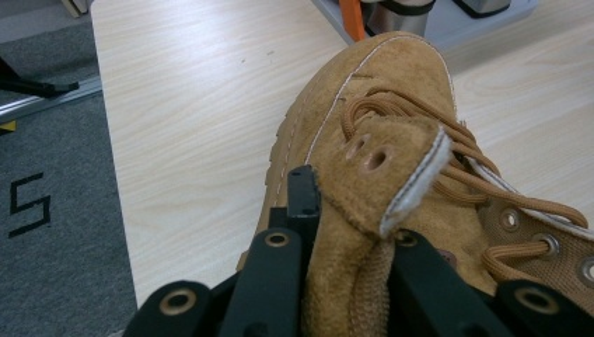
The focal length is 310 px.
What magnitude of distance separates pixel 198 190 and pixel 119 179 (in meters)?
0.076

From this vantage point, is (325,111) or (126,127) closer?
(325,111)

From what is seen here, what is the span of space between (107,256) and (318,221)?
1005 millimetres

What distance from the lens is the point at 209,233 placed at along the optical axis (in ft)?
0.831

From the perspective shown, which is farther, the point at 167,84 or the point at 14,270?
the point at 14,270

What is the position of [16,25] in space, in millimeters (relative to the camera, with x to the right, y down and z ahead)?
(-1289, -656, 1393)

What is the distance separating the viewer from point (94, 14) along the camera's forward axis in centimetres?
39.7

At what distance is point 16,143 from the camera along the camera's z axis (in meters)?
1.081

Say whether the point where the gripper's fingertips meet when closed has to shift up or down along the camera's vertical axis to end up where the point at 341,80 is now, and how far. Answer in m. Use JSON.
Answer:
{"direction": "up", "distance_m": 0.057}

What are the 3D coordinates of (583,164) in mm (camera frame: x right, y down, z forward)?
(260, -3, 273)

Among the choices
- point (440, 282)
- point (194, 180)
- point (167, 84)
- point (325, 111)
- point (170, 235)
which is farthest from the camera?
point (167, 84)

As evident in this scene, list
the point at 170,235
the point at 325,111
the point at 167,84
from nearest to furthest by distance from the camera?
the point at 325,111
the point at 170,235
the point at 167,84

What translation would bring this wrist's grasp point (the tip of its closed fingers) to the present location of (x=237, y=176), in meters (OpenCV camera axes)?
(-0.063, -0.001, 0.165)

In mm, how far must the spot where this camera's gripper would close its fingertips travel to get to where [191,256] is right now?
173

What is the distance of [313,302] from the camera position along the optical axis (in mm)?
67

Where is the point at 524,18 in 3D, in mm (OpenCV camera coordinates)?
(274, -180, 362)

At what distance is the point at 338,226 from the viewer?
71 millimetres

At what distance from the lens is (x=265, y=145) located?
0.292 m

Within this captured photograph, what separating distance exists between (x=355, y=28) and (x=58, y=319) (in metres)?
1.011

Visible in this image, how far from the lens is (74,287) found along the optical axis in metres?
0.843

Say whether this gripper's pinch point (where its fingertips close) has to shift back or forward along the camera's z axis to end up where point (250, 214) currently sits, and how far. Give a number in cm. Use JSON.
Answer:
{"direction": "forward", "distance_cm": 14.7}

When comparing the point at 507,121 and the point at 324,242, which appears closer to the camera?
the point at 324,242

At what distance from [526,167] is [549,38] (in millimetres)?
185

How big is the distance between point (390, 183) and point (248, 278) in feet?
0.115

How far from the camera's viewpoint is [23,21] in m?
1.406

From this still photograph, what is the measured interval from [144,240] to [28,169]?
3.652ft

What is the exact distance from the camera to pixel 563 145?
0.283 meters
